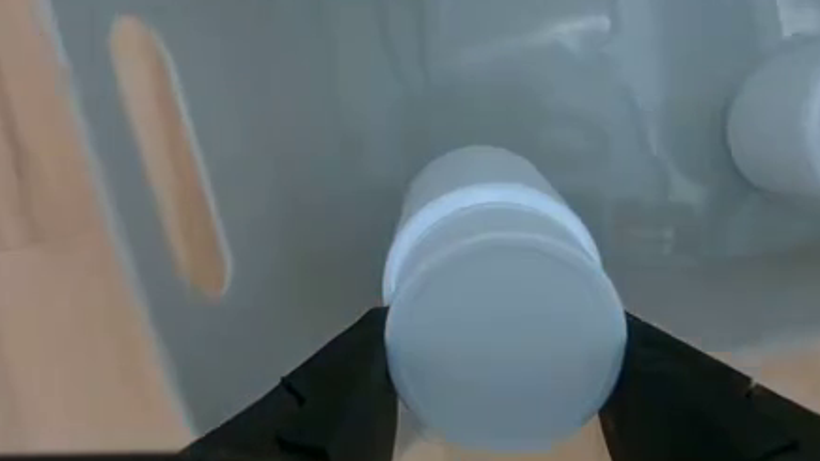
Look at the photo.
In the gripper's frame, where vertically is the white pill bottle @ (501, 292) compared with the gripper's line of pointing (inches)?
0.7 inches up

